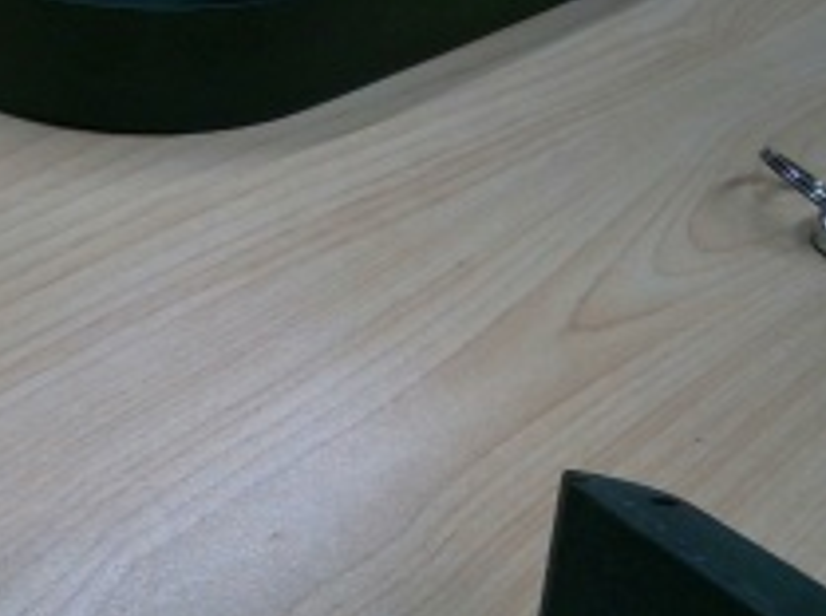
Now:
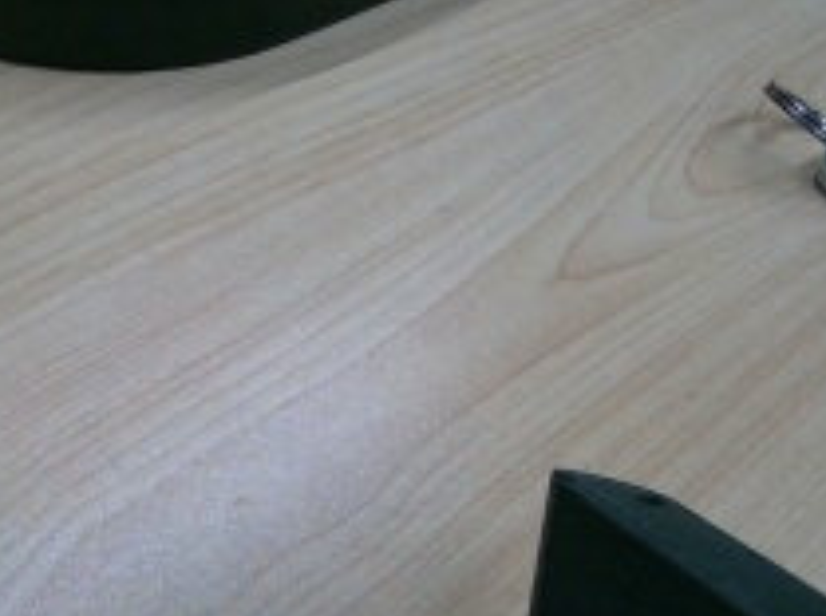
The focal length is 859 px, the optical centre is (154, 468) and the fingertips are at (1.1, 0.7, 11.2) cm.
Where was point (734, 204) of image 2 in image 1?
[734, 260]
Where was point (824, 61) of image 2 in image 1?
[815, 127]
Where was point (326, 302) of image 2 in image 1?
[353, 350]
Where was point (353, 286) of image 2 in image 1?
[379, 335]
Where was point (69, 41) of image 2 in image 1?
[106, 104]
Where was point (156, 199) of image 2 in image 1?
[193, 253]
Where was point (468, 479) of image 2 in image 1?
[489, 517]
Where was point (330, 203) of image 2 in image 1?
[355, 258]
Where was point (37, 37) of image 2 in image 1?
[76, 100]
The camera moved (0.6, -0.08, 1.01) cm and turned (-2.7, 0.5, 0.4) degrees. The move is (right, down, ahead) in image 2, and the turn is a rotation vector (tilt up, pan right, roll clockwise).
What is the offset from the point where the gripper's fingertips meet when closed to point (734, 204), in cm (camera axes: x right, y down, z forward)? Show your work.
Same point in image 1: (734, 260)
Lens distortion: small
Without the rotation = (734, 260) rotated by (2.7, -0.5, -0.4) degrees = (729, 214)
Shift in y = 214 - 204 = 10 px
Pixels from centre = 214 - 468 = -254 px
Depth = (focal length * move down - pixels from centre * move ahead) / shift = (859 * (-0.08) - (-254) * 1.01) / 10 = (-68.72 - (-256.54)) / 10 = 187.82 / 10 = 18.8 cm
Right of the camera: about 12.9 cm
Down from the camera: about -5.9 cm
Offset = (right, down, depth) - fingertips = (12.9, -5.9, 18.8) - (1.1, 0.7, 11.2) = (11.8, -6.6, 7.6) cm
Between the fingers? no
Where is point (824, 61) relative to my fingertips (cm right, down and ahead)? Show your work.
Same point in image 1: (815, 127)
Lens distortion: small
Without the rotation = (815, 127) rotated by (2.7, -0.5, -0.4) degrees = (814, 77)
Shift in y = 77 - 61 = 16 px
Pixels from centre = 77 - 468 = -391 px
Depth = (focal length * move down - pixels from centre * move ahead) / shift = (859 * (-0.08) - (-391) * 1.01) / 16 = (-68.72 - (-394.91)) / 16 = 326.19 / 16 = 20.4 cm
Right of the camera: about 16.1 cm
Down from the camera: about -9.8 cm
Offset = (right, down, depth) - fingertips = (16.1, -9.8, 20.4) - (1.1, 0.7, 11.2) = (15.0, -10.5, 9.2) cm
Between the fingers? no
